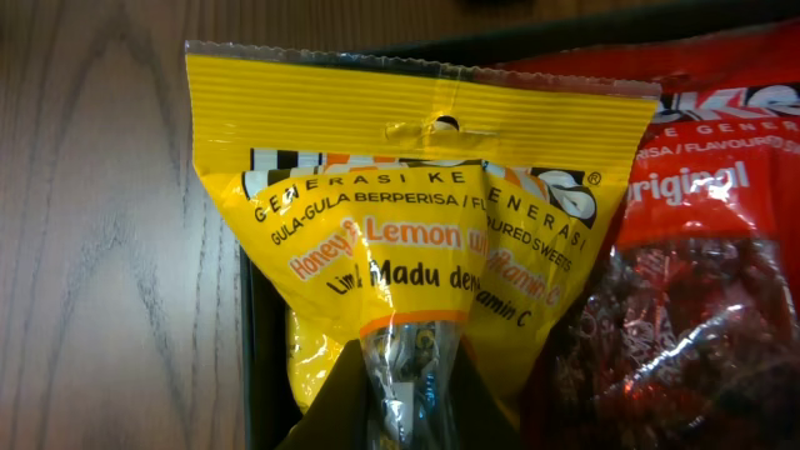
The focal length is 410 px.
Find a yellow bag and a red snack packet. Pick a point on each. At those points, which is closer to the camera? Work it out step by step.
Yellow bag: pixel (398, 233), depth ≈ 8.5 cm
Red snack packet: pixel (676, 370), depth ≈ 11.1 cm
Depths: 8.5 < 11.1
Closer: yellow bag
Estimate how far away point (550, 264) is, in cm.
10.4
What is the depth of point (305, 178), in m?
0.097
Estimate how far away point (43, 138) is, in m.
0.210
